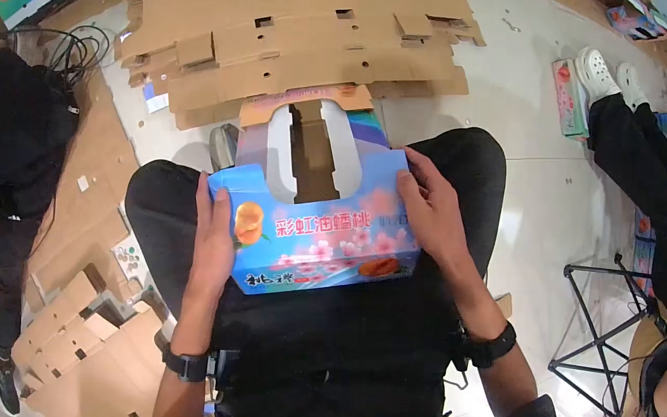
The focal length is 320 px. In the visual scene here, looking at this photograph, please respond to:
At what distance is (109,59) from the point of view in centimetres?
62.7

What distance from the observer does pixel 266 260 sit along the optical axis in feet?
1.226

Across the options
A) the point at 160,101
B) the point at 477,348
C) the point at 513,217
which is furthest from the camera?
the point at 513,217

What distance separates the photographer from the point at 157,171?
0.473 metres

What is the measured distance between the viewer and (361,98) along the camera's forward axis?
55.8 cm

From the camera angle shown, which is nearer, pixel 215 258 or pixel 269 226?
pixel 215 258

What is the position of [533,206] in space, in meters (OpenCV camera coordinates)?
(0.601, -0.032, 0.816)

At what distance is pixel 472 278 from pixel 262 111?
1.489 ft

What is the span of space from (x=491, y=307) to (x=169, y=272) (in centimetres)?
46.5

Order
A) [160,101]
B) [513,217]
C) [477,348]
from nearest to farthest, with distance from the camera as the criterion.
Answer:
[477,348] → [160,101] → [513,217]

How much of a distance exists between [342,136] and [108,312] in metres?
0.730

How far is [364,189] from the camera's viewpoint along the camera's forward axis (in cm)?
39.4

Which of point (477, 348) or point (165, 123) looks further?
point (165, 123)

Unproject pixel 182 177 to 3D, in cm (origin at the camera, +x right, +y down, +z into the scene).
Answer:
(-24.1, -5.7, 47.0)

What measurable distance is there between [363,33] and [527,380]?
689 millimetres

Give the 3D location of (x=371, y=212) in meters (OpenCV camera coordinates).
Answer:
(0.047, 0.004, 0.387)

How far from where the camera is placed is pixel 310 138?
654 mm

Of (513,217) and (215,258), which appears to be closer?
(215,258)

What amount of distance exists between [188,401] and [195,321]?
0.106m

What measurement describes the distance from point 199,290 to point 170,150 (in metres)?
0.473

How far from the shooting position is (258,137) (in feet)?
1.757

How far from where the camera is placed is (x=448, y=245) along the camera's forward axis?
1.116ft

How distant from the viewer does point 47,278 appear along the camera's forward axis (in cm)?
62.8
